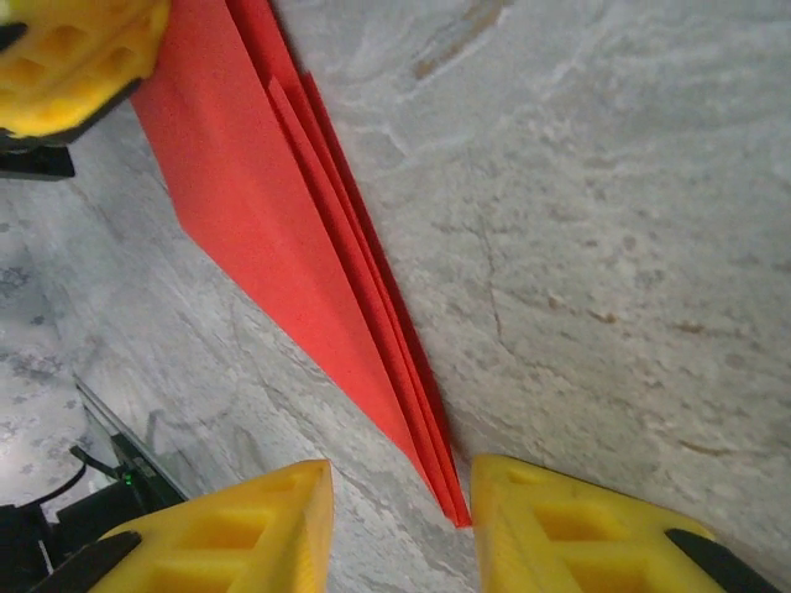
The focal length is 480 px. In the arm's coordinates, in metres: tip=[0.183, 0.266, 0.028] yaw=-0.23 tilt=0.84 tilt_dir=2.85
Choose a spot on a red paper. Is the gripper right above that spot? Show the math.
Red paper: pixel (262, 185)
Spot straight below the gripper: (437, 455)
Error right in the image ≈ -0.057 m
Error up in the image ≈ 0.049 m
Image right, in the arm's axes = (cos(yaw), sin(yaw)) = (cos(-0.23), sin(-0.23)) = (0.974, -0.228)
Image up, in the arm's axes = (-sin(yaw), cos(yaw)) = (0.228, 0.974)
Move = error right · image right + error up · image up = -0.057 · (0.974, -0.228) + 0.049 · (0.228, 0.974) = (-0.044, 0.061) m
Target = tip + move = (0.183, 0.266) + (-0.044, 0.061) = (0.139, 0.327) m
Length of the move = √((-0.044)² + 0.061²) = 0.075 m
Lined up (within 0.02 m)? 0.075 ≥ 0.02, so no
